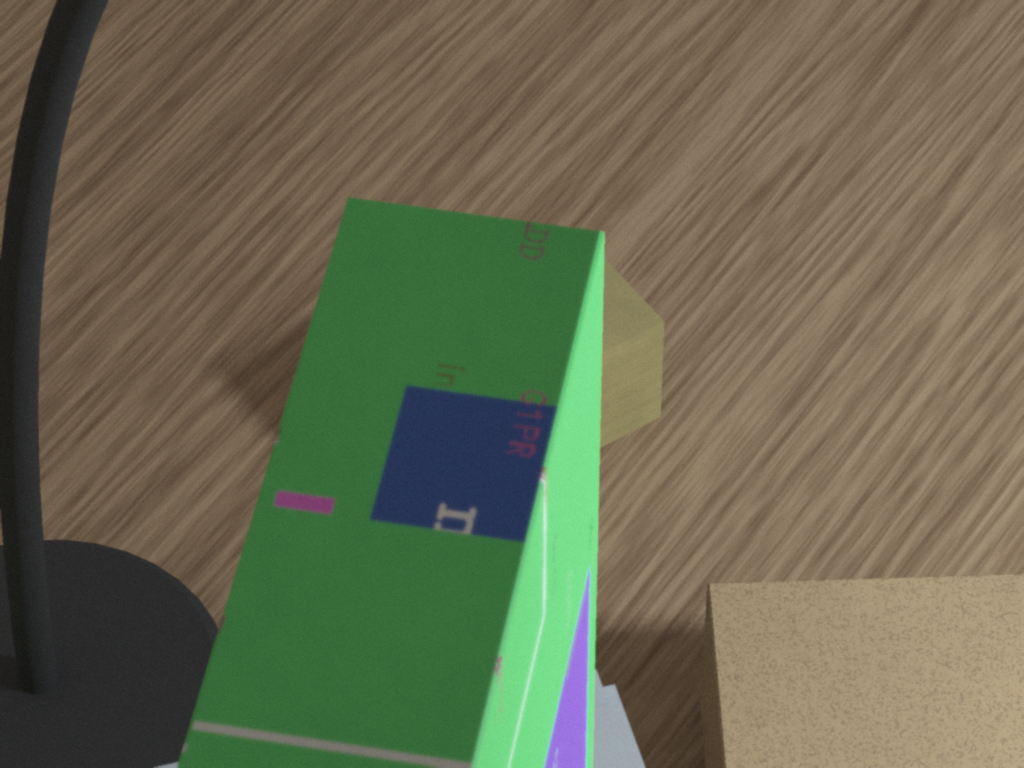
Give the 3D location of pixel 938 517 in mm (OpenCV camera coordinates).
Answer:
(162, 51, 1531)

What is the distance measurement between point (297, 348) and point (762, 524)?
20.1 cm

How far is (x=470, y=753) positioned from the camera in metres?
0.727

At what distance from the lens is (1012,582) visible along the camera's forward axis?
4.649 feet

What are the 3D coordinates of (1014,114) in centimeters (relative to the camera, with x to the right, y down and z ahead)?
(20.9, -11.2, 167.5)

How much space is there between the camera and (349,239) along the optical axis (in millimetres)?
812

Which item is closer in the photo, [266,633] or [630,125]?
[266,633]

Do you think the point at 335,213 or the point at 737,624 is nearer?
the point at 737,624

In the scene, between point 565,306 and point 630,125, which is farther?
point 630,125

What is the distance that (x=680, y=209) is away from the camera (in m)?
1.639

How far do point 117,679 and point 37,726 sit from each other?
0.113 feet

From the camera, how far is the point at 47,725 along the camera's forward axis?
144.5 centimetres

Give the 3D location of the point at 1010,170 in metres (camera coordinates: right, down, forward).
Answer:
(0.205, -0.088, 1.653)

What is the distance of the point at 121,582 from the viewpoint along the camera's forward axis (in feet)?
4.882

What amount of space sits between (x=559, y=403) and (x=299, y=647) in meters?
0.077

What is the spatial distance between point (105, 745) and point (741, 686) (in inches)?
9.11

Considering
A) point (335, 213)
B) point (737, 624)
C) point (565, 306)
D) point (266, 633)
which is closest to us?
point (266, 633)

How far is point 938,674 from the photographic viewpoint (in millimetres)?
1390

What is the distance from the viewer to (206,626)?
1475 mm

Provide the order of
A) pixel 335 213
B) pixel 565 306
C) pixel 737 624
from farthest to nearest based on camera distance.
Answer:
pixel 335 213 > pixel 737 624 > pixel 565 306

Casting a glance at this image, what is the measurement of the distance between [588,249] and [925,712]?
600 millimetres

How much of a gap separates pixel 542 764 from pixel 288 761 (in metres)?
0.122

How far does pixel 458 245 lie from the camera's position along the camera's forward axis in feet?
2.660
